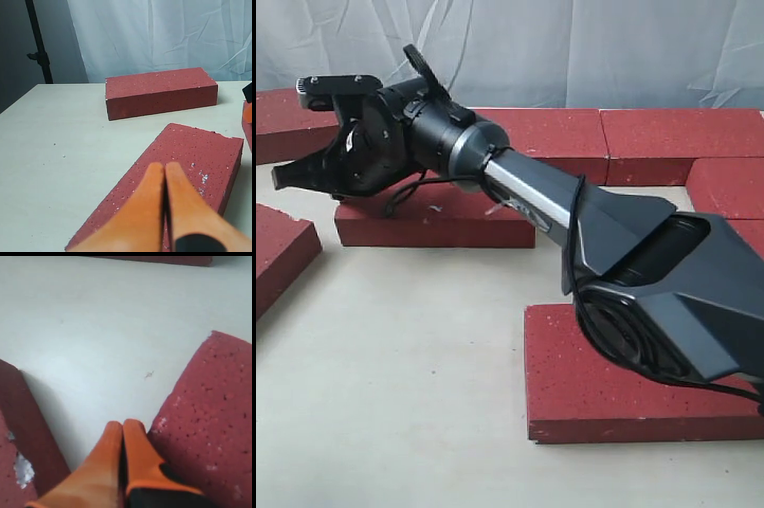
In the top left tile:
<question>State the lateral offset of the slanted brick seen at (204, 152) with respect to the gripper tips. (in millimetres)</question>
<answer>57 millimetres to the right</answer>
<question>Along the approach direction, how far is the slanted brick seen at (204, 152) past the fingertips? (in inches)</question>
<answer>8.4 inches</answer>
